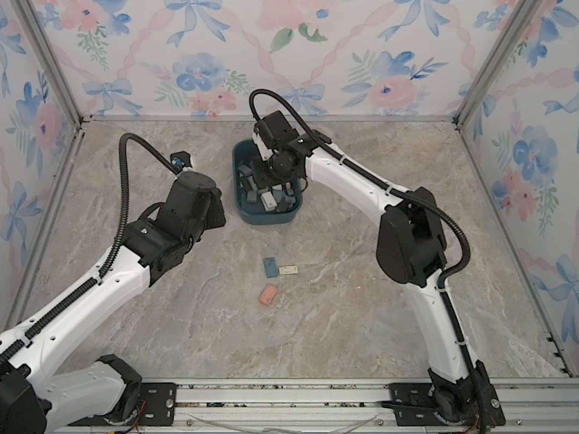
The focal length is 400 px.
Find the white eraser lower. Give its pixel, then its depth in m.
(268, 202), 1.017 m
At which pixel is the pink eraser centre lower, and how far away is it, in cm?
(267, 295), 88.1 cm
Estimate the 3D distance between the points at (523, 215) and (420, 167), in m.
0.263
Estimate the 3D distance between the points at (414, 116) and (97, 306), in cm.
109.6
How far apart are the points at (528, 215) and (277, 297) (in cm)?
64.7
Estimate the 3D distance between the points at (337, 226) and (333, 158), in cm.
36.2
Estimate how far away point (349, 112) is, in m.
1.247
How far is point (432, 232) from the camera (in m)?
0.602
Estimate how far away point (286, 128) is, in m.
0.794
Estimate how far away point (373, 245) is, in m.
0.967
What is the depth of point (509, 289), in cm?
89.9
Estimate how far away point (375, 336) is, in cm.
84.0
